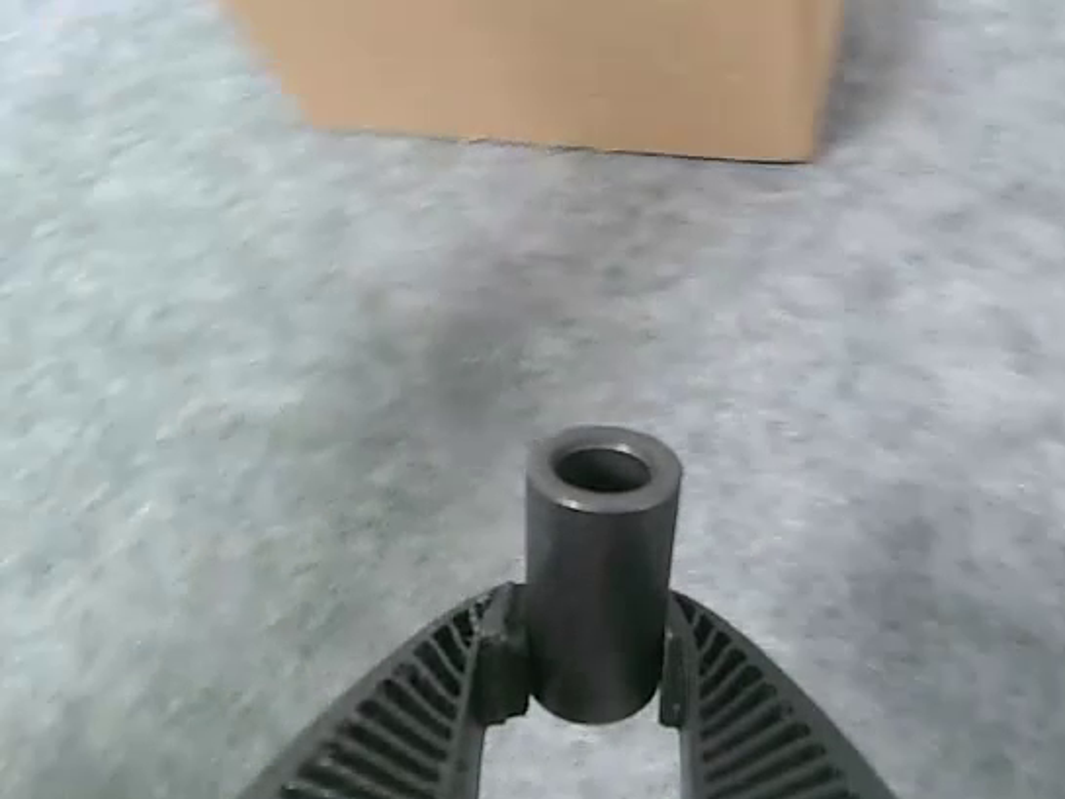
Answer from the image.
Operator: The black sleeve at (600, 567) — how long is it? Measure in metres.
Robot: 0.042
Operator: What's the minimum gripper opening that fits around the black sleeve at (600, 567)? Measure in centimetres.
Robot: 1.9
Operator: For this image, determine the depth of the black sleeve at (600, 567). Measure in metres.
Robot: 0.111
